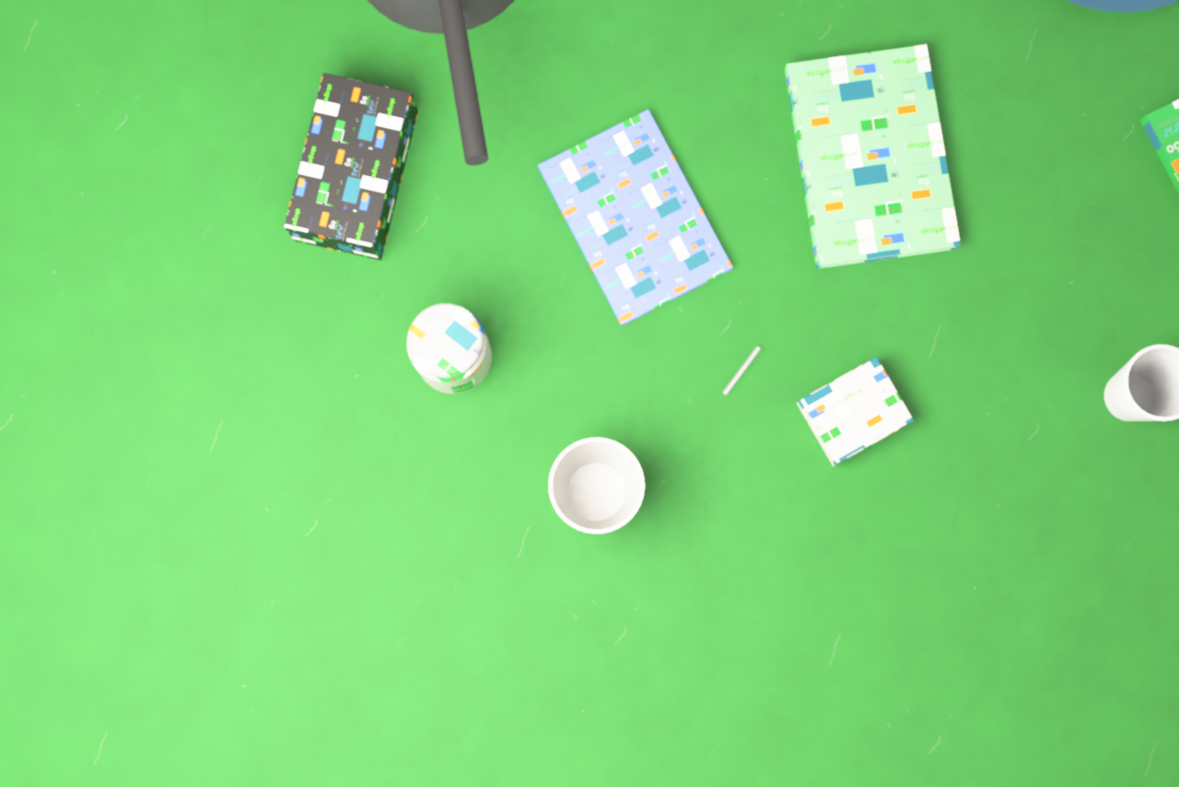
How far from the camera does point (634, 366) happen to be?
180.0cm

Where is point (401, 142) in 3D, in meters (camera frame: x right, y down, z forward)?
(-0.182, -0.242, 1.768)

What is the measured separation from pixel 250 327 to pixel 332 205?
0.510ft

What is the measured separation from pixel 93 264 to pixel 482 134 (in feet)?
1.396

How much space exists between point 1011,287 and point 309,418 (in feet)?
2.306

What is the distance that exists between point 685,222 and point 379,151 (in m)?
0.307

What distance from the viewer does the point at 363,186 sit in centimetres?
175.2

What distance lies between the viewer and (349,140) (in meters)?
1.758

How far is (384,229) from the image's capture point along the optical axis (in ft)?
5.863

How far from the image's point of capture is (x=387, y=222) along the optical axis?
1.795m

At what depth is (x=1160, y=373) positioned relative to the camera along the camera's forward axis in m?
1.759

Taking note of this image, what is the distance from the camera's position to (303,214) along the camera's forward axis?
1749 millimetres

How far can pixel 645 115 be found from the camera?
1.821 meters

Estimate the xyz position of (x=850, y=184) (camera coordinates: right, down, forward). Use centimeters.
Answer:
(25.7, -20.5, 180.4)
